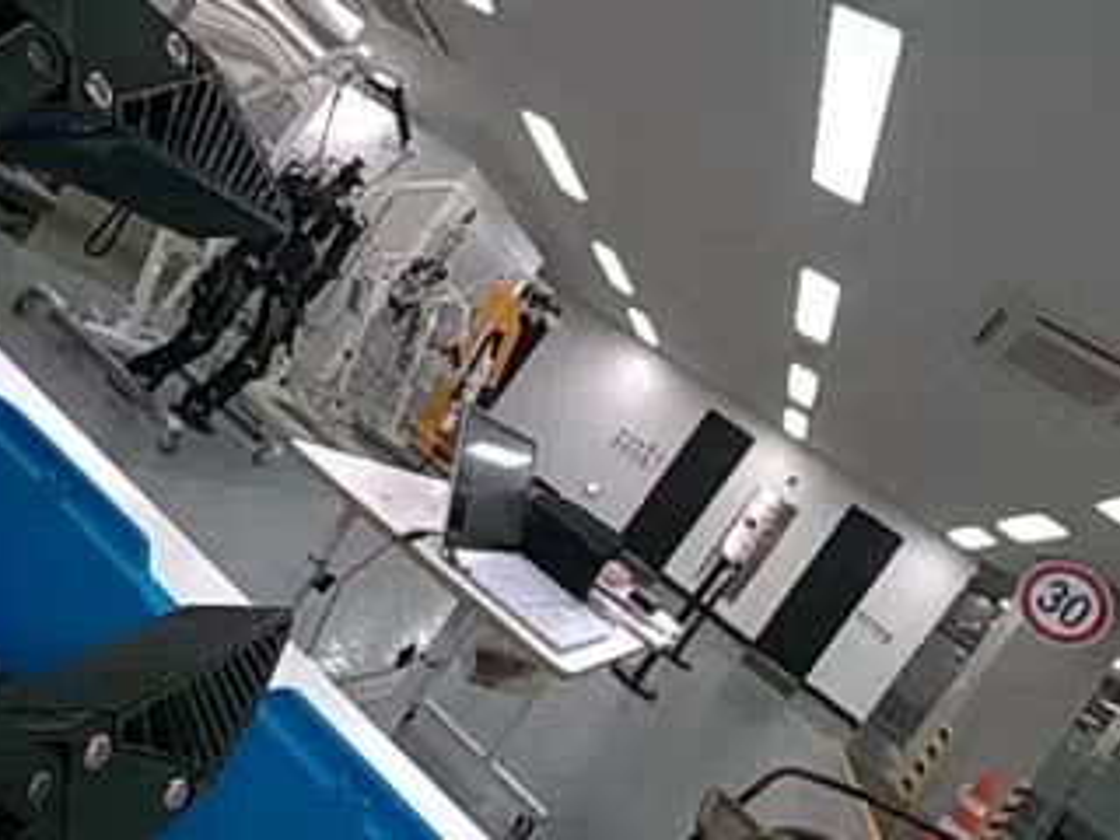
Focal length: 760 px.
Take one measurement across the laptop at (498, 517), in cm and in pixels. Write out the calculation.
True span ≈ 36.1 cm
Endpoints: (462, 429), (552, 646)
Span in pixels = sqrt((552 - 462)^2 + (646 - 429)^2) = 235 px
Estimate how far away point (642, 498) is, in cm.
815.6
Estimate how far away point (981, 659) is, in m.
6.934
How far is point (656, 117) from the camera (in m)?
4.253
